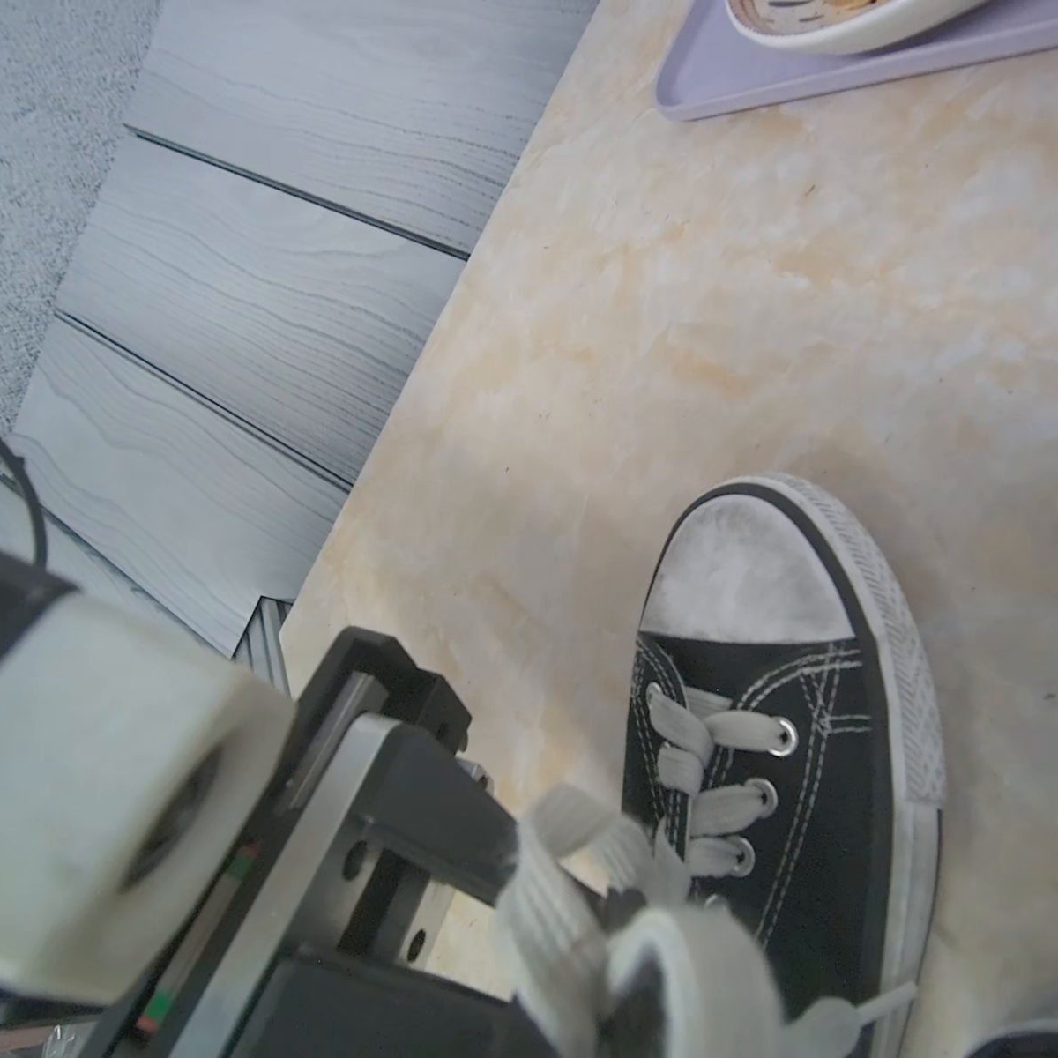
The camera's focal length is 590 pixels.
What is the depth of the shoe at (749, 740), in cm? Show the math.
Actual span ≈ 8.5 cm
Opposite edges: (627, 730), (942, 758)
Apparent span = √((942 − 627)² + (758 − 730)²) = 316 px
Depth = focal length × actual span ÷ apparent span = 590 × 8.5 ÷ 316 = 15.9 cm
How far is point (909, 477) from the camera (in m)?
0.18
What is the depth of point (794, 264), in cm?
23.5
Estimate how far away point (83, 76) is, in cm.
38.1
